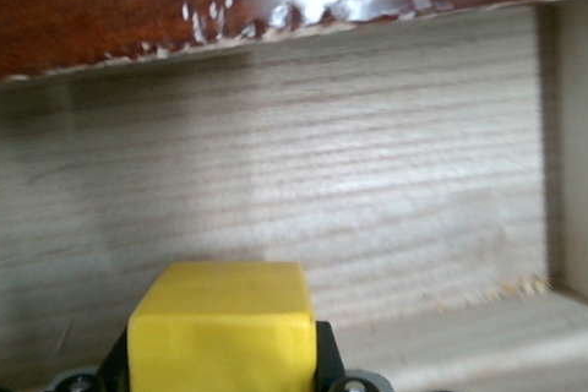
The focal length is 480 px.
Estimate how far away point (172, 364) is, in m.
0.122
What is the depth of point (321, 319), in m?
0.208
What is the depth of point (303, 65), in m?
0.194
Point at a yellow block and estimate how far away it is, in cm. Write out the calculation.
Location: (221, 332)
Edge pixels: (130, 364), (315, 364)
Span in the image = 315 - 130 = 185 px
Physical span: about 4.8 cm
Distance = focal length * physical span / span in the image = 480 * 4.8 / 185 = 12.5 cm
